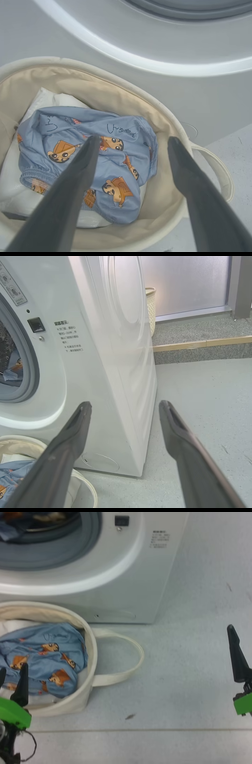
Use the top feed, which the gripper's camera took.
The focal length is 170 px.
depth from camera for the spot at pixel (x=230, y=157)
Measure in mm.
Roughly 546 mm from the viewpoint.
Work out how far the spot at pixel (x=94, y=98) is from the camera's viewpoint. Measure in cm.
31 cm.
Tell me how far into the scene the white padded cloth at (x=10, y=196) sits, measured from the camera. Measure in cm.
Its depth is about 24 cm.
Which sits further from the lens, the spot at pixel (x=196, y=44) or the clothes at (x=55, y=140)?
The clothes at (x=55, y=140) is more distant.
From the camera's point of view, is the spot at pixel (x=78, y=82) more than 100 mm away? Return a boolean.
True
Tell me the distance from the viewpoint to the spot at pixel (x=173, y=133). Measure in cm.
Its depth is about 28 cm.
